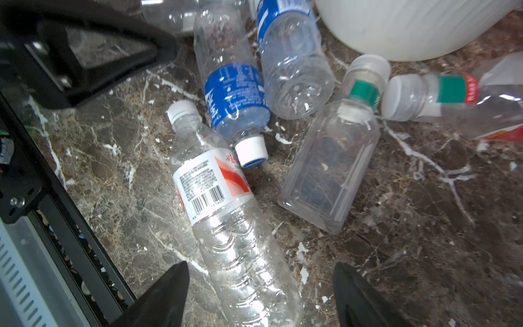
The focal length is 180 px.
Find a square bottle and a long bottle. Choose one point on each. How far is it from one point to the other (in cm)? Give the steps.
Square bottle: pixel (331, 169), depth ≈ 15.3 cm
Long bottle: pixel (215, 184), depth ≈ 15.8 cm
Gap in the image plane ≈ 9.9 cm
Depth gap = 15.8 - 15.3 = 0.5 cm
Distance = √(gap in the image plane² + depth gap²) = √(9.9² + 0.5²) = 9.9 cm
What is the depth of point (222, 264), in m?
0.148
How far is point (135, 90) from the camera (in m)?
0.262
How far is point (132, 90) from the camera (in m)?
0.263
